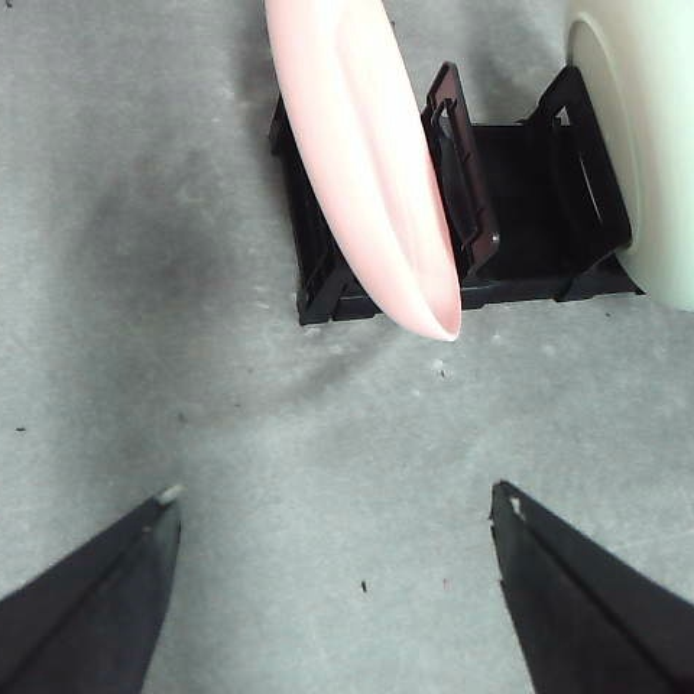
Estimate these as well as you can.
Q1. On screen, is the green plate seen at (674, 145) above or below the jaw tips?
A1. above

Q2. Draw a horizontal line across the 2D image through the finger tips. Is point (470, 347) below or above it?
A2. above

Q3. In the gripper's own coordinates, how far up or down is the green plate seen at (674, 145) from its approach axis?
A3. 5.4 cm up

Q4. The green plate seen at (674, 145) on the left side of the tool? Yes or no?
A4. no

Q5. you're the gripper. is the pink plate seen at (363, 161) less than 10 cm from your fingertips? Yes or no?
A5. no

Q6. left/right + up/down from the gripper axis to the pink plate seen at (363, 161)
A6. 0.7 cm right, then 5.3 cm up

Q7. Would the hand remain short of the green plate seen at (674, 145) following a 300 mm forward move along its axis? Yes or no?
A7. no

